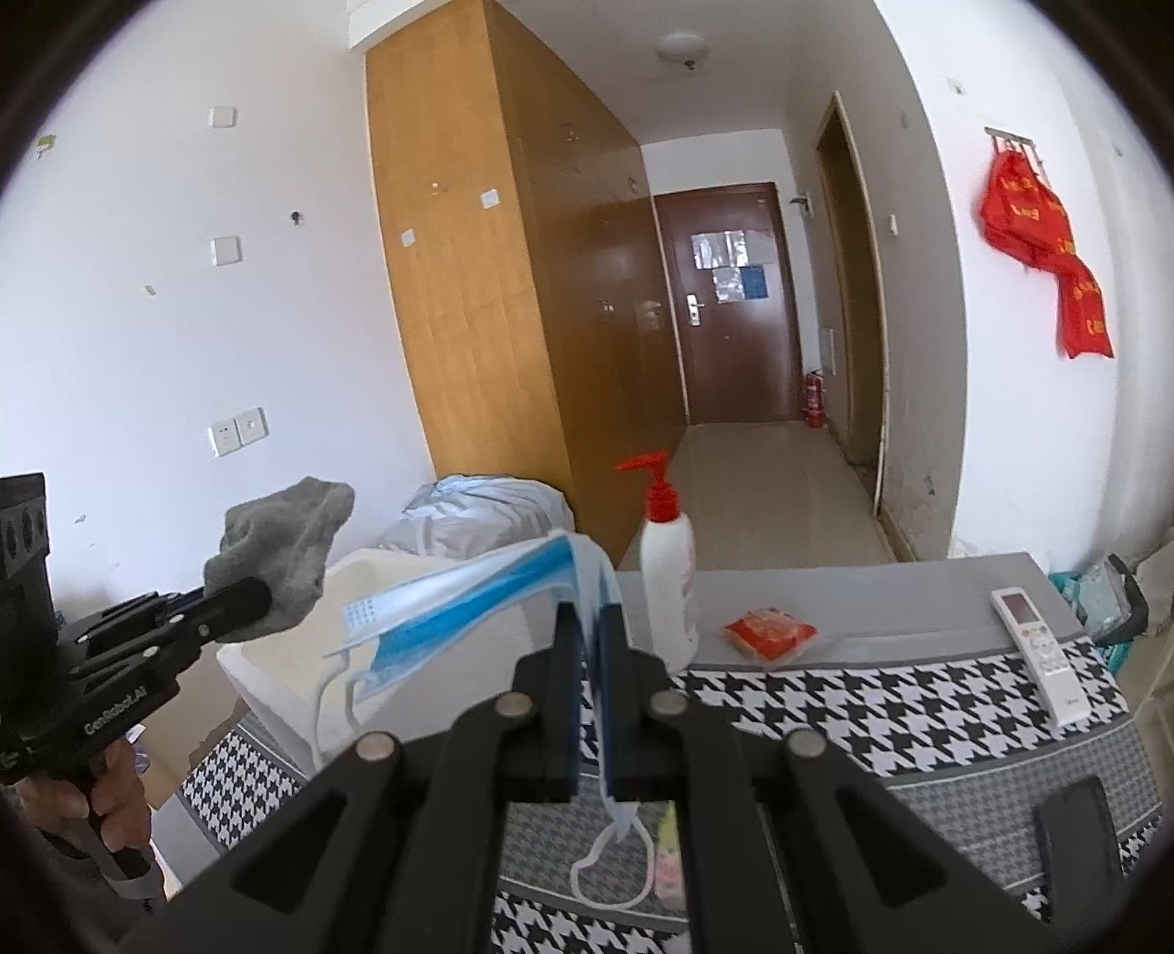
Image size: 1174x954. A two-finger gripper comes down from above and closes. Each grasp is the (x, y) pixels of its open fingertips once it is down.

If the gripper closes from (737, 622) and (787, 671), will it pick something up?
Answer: Yes

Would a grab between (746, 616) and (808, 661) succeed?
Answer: Yes

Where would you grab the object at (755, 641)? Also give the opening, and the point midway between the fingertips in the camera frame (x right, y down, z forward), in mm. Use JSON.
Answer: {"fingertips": [[755, 673], [823, 635]], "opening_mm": 82, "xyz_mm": [186, 141, 364]}

